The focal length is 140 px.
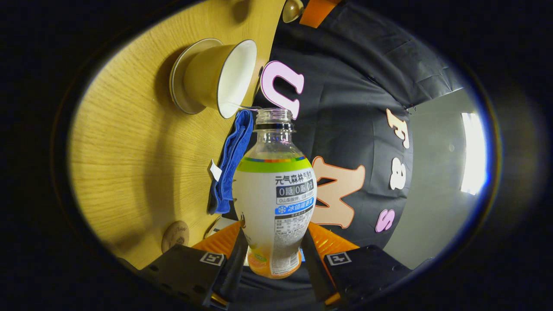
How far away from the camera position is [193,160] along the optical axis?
0.19 m

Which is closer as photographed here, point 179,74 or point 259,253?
point 179,74

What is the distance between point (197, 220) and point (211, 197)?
0.299ft

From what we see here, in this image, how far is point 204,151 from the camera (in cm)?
23.3

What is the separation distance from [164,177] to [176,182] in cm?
3.2

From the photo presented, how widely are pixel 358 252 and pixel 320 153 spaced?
66.2 cm

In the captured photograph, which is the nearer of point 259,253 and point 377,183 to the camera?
point 259,253

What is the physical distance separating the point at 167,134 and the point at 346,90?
96.5 centimetres

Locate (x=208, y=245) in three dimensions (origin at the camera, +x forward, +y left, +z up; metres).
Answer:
(0.078, 0.053, -0.076)

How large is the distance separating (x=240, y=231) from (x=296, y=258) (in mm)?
66

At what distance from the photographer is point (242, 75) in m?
0.14

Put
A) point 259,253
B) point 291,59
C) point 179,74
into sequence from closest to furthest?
point 179,74 < point 259,253 < point 291,59

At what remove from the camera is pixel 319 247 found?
8.1cm

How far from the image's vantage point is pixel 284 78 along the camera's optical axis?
0.61 metres

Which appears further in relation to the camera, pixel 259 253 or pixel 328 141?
pixel 328 141

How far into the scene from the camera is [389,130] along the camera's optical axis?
0.77 m

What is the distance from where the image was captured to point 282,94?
0.71 m

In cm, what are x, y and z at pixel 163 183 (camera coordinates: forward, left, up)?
(12.0, 13.1, -3.3)

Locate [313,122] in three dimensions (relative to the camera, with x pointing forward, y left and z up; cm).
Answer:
(73.1, -20.4, 22.8)

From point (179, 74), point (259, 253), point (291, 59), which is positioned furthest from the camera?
point (291, 59)

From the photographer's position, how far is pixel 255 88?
0.56 m

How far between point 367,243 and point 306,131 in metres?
0.96

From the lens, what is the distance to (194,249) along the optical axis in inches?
2.54
